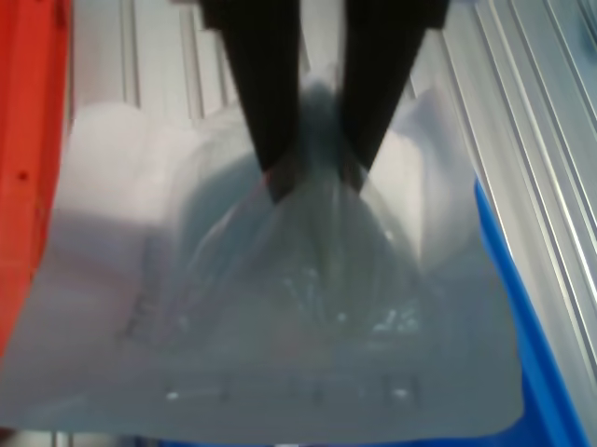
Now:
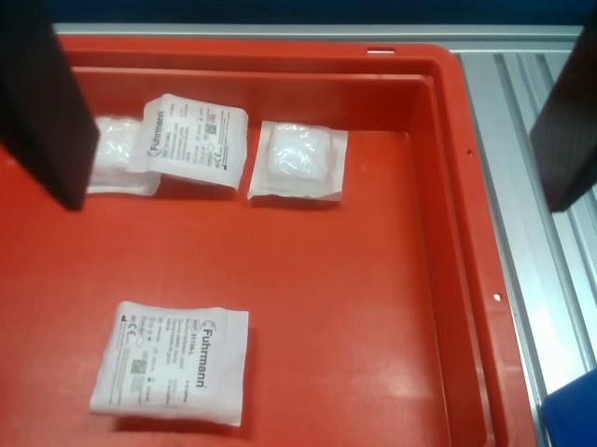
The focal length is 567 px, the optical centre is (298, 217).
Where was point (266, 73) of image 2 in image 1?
out of view
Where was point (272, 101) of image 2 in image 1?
out of view
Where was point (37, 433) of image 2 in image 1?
out of view
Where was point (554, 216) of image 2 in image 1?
[202, 96]
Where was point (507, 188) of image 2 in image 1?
[151, 61]
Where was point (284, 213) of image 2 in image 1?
out of view
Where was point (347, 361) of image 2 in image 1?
out of view
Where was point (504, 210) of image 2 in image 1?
[141, 86]
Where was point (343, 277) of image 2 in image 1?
out of view
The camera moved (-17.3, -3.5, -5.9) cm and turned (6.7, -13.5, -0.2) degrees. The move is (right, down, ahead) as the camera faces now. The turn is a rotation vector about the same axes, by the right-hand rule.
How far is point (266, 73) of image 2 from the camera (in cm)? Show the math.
In image 1: out of view, so can't triangulate
Depth ≈ 42.9 cm
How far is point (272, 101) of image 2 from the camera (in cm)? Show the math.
In image 1: out of view, so can't triangulate
Depth ≈ 44.7 cm
